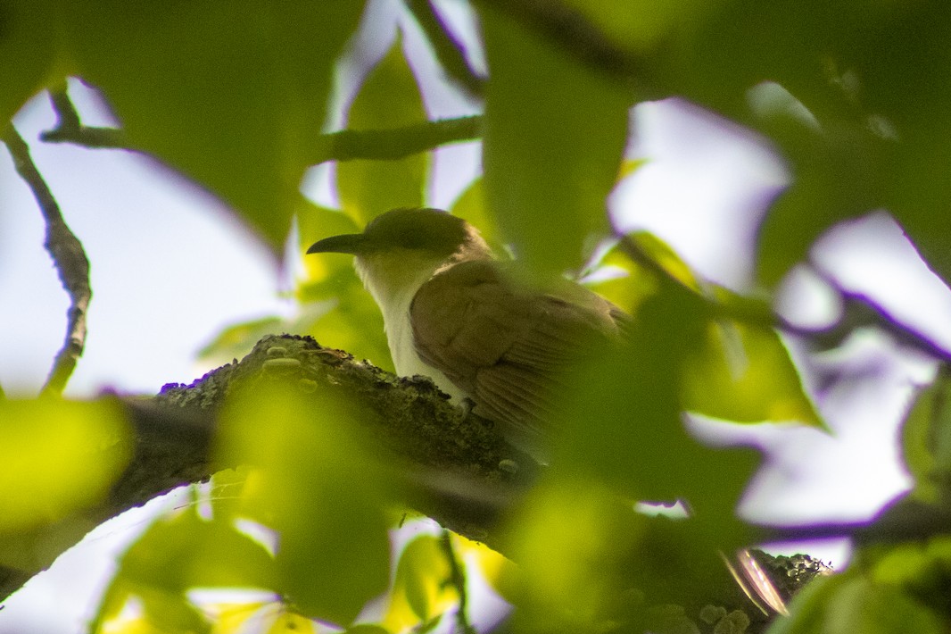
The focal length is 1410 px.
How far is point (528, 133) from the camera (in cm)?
37.9
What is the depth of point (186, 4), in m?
0.358
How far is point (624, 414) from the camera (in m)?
0.378
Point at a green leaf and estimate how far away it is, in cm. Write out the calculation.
Position in the image: (652, 422)
Edge pixels: (637, 311), (710, 542)
Size in the image = √((710 − 637)² + (542 − 311)²) = 242 px
Actual size ≈ 6.5 cm
Distance from the camera = focal length × actual size / size in the image = 1410 × 6.5 / 242 = 37.9 cm
